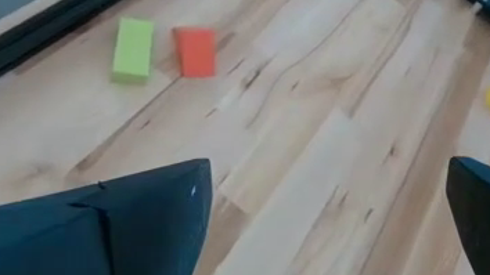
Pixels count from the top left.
(1) A crop window starts centred on the image; to move it farther from the light green block at column 130, row 68, should it slide right or left?
Solution: right
(2) If arms enter from the left and right edges of the photo and the nearer arm always does the grasp, should the right arm take the light green block at column 130, row 68?
Solution: no
